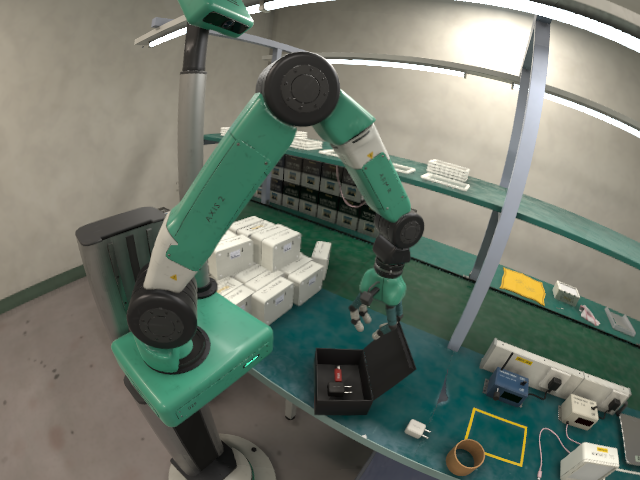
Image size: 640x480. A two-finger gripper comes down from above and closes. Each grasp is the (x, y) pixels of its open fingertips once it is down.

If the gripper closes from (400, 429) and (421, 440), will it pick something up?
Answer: Yes

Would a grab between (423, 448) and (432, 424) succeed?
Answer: No

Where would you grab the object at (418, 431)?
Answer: [[408, 418], [417, 443]]

